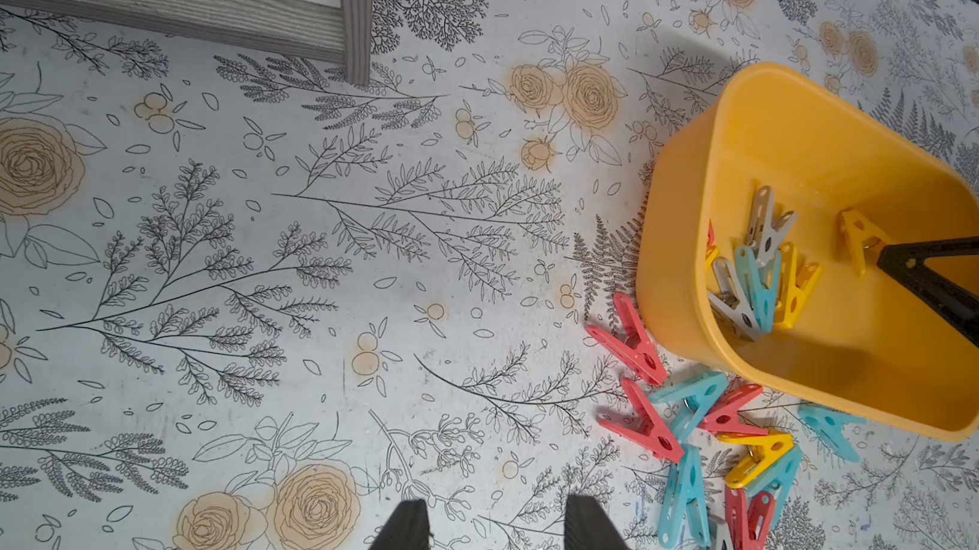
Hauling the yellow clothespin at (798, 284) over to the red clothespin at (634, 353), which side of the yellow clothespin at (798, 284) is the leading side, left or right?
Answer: Left.
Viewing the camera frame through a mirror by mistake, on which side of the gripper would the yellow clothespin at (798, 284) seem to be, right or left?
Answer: Left.
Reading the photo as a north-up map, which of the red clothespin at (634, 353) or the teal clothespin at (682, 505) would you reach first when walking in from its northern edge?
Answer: The red clothespin.
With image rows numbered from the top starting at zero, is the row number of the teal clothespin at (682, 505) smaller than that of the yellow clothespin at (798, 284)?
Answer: No.
